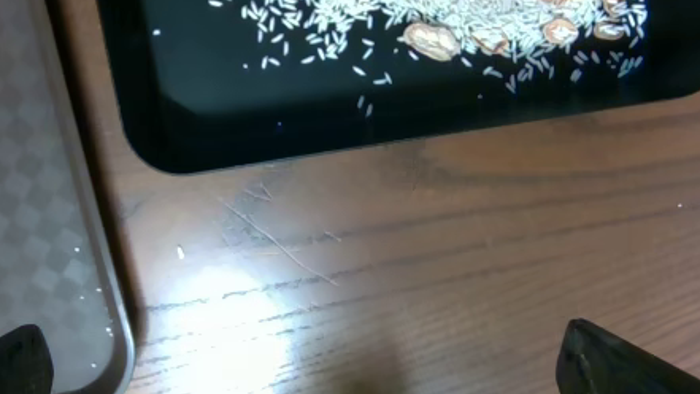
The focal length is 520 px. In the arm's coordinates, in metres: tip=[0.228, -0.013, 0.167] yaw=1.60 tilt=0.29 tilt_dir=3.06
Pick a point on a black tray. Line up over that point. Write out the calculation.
Black tray: at (215, 116)
Going straight down, the gripper lands at: (284, 198)
Error right in the picture ≈ -0.036 m
Error up in the picture ≈ 0.043 m
Picture right, in the arm's axes = (cos(yaw), sin(yaw)) = (cos(1.60), sin(1.60)) = (-0.029, 1.000)
Picture up, in the arm's axes = (-sin(yaw), cos(yaw)) = (-1.000, -0.029)
Move = error right × picture right + error up × picture up = -0.036 × (-0.029, 1.000) + 0.043 × (-1.000, -0.029) = (-0.042, -0.037) m
Target = tip + move = (0.228, -0.013) + (-0.042, -0.037) = (0.186, -0.050) m
Distance to move = √((-0.042)² + (-0.037)²) = 0.056 m
Already lined up (within 0.02 m)? 0.056 ≥ 0.02, so no
